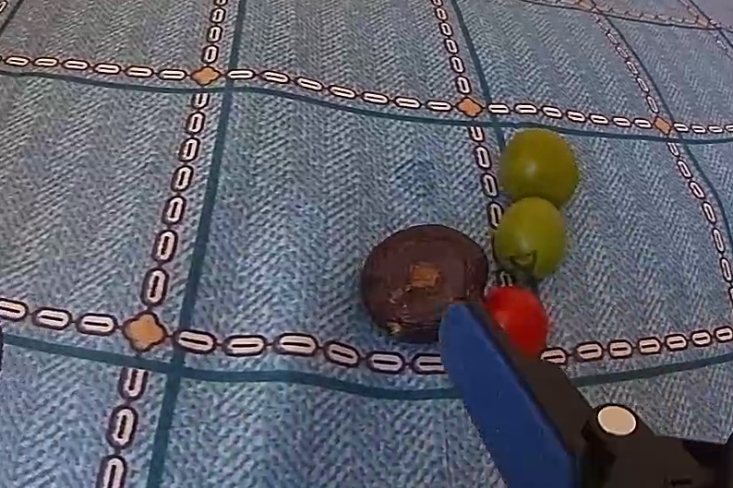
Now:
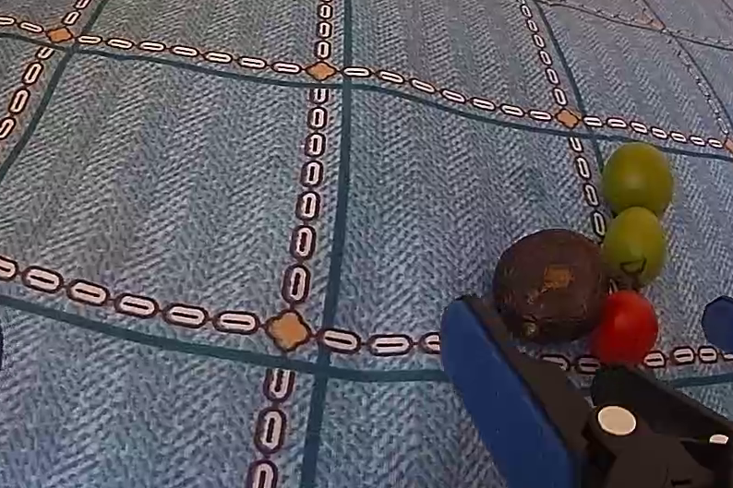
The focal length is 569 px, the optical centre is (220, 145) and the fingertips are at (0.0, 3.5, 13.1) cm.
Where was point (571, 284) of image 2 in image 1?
[438, 282]
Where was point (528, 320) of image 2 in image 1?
[391, 320]
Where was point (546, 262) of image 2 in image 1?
[412, 260]
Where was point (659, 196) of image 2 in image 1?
[559, 183]
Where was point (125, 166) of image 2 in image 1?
[9, 179]
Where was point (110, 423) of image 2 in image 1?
out of view
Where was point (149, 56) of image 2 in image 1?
[42, 72]
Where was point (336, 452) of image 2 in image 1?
[184, 450]
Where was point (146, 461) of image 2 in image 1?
[10, 453]
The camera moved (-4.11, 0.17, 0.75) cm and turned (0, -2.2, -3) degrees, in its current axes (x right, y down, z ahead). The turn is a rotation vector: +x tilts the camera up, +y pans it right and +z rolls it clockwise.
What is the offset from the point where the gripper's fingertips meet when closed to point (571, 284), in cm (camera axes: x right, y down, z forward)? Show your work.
In image 1: (438, 282)
Lens distortion: too large to triangulate
Estimated depth ≈ 15.3 cm
Right of the camera ≈ 11.2 cm
Down from the camera ≈ 4.5 cm
Offset = (right, down, depth) − fingertips = (11.2, 4.5, 15.3) − (0.0, 3.5, 13.1) = (11.2, 1.0, 2.2) cm
Would the fingertips close on that exact spot? no
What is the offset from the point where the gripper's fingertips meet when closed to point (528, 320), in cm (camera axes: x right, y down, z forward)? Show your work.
In image 1: (391, 320)
Lens distortion: too large to triangulate
Estimated depth ≈ 15.6 cm
Right of the camera ≈ 9.8 cm
Down from the camera ≈ 5.6 cm
Offset = (right, down, depth) − fingertips = (9.8, 5.6, 15.6) − (0.0, 3.5, 13.1) = (9.8, 2.1, 2.5) cm
Would the fingertips close on that exact spot? no
